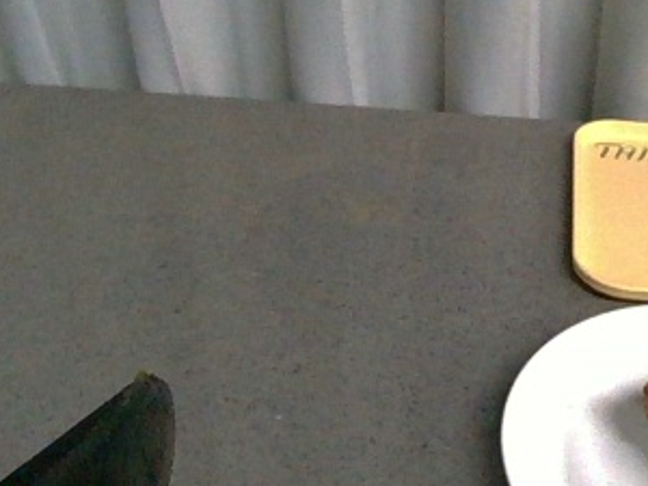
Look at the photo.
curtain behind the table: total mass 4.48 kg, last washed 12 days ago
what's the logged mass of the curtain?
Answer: 4.48 kg
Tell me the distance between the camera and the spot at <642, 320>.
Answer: 43.5 cm
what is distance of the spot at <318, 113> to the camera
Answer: 75.6 cm
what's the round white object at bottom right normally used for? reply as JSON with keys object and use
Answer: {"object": "plate", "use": "serving food"}
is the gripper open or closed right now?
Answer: can't tell, only one fingertip visible
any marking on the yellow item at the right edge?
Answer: dark handwritten letters near the top
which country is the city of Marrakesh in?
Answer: Marrakesh is in Morocco.
